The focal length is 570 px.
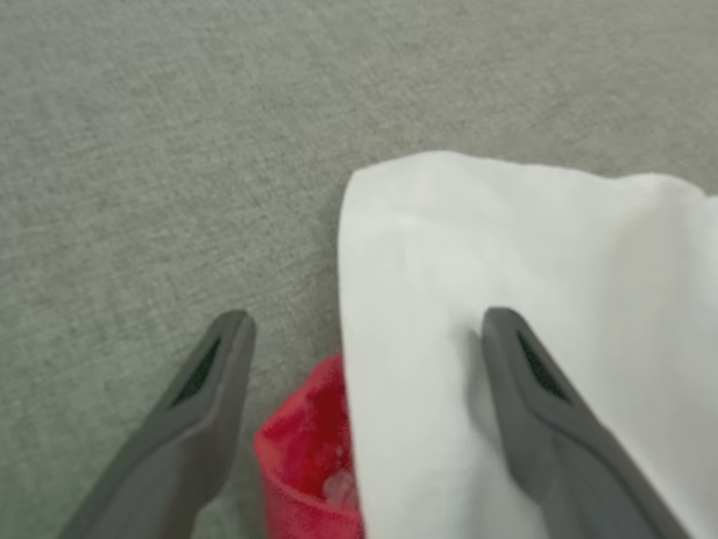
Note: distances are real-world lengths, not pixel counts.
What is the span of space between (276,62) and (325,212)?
0.184ft

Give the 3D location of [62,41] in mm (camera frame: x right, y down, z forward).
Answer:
(-80, -61, 149)

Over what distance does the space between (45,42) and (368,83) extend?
0.289ft

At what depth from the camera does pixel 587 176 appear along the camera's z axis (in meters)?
0.15

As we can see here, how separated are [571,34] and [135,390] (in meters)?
0.19

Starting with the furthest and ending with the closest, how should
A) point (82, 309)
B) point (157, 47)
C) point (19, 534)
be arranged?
point (157, 47), point (82, 309), point (19, 534)

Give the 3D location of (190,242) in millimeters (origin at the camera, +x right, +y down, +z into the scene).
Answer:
(-36, -6, 122)

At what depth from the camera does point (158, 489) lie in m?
0.07

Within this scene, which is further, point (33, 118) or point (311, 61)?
point (311, 61)

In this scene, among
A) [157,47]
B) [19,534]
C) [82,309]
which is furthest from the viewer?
[157,47]

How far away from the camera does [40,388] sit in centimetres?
9.9

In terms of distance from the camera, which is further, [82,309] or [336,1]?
[336,1]

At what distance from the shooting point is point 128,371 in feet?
0.34

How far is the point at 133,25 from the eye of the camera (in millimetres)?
159

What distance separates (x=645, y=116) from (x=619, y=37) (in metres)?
0.04

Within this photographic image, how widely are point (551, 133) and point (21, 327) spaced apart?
145 mm

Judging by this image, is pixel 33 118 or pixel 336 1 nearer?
pixel 33 118

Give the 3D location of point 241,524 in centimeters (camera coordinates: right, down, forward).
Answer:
(-2.0, 4.2, 9.7)

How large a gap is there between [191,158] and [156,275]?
0.109 feet

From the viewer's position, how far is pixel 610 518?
0.218 feet

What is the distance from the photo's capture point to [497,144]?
6.41 inches

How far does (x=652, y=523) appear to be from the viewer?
64 mm

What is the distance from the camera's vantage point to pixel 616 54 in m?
0.21
